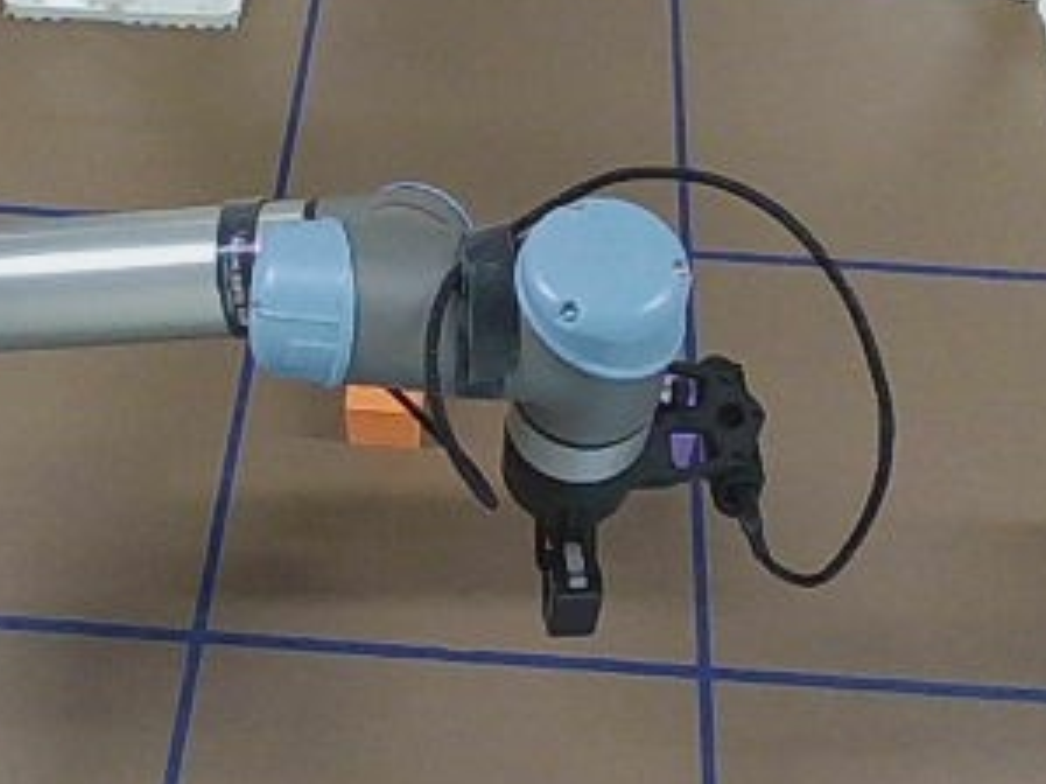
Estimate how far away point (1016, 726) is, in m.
0.979
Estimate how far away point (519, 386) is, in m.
0.574
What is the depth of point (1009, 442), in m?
1.119
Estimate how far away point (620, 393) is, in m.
0.575
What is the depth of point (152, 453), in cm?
111.2
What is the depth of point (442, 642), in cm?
101.6
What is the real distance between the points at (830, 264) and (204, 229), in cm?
71.8
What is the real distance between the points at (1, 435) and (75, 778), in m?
0.306
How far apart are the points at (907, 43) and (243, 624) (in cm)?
92.2
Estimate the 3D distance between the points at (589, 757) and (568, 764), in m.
0.017
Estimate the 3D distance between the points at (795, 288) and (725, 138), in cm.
18.9
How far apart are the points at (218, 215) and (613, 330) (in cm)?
26.9
